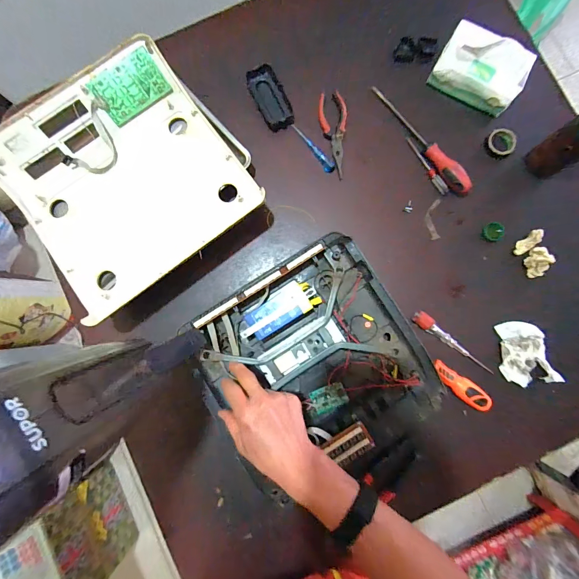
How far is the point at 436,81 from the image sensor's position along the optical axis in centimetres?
58.3

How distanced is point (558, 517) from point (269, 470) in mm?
1337

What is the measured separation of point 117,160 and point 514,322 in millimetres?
732

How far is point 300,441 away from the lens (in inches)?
15.12

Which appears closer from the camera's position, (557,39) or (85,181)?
(85,181)

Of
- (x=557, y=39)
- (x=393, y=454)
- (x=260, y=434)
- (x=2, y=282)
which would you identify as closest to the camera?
(x=260, y=434)

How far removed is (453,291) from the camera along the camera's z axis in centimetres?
55.9

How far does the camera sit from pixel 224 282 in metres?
0.579

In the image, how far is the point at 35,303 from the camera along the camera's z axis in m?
1.082

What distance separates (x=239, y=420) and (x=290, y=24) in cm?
69.3

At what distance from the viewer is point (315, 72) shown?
609 millimetres

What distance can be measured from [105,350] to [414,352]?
415 mm

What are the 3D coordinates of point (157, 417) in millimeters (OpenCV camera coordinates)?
(-224, 216, 550)

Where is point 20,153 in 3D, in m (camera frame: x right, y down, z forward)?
(-0.438, -0.222, 0.529)

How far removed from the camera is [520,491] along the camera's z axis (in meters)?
1.233

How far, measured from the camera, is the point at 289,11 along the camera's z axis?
0.606 meters

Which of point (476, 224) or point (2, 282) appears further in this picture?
point (2, 282)

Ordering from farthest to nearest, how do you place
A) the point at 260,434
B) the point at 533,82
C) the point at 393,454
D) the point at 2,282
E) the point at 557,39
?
the point at 557,39 > the point at 2,282 > the point at 533,82 > the point at 393,454 > the point at 260,434

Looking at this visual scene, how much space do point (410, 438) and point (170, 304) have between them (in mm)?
463

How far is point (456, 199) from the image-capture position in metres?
0.557

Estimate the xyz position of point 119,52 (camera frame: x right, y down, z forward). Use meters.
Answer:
(-0.272, -0.379, 0.521)

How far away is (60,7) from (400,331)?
3.814 feet

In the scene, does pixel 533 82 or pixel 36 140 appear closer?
pixel 36 140
